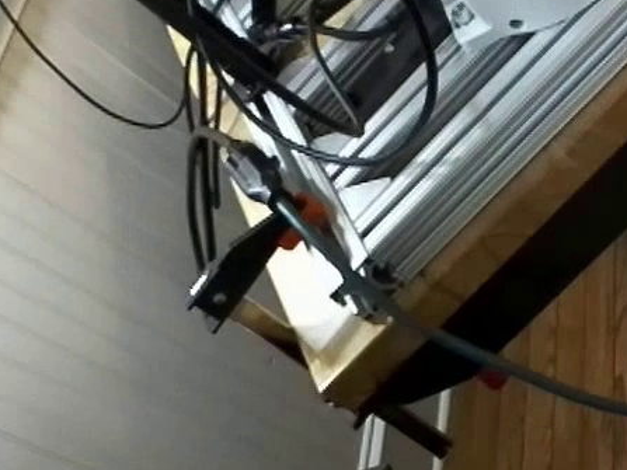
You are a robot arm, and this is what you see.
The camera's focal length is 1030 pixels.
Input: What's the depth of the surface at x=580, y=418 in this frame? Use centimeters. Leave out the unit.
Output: 155.6
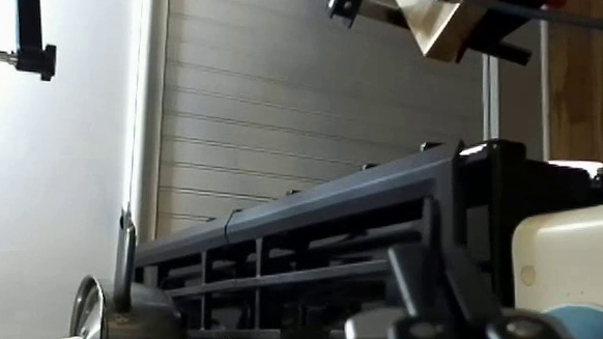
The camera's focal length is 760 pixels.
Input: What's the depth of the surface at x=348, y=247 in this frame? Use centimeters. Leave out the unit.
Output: 60.7
